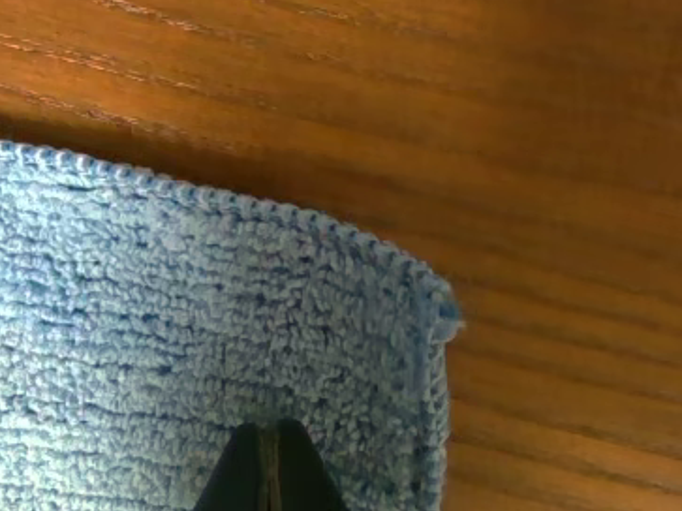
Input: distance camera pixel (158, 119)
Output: 9.1 centimeters
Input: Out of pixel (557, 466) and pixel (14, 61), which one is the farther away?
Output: pixel (557, 466)
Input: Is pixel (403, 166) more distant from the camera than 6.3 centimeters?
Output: yep
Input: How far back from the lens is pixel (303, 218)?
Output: 9.4 centimeters
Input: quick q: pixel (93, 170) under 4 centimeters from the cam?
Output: nope
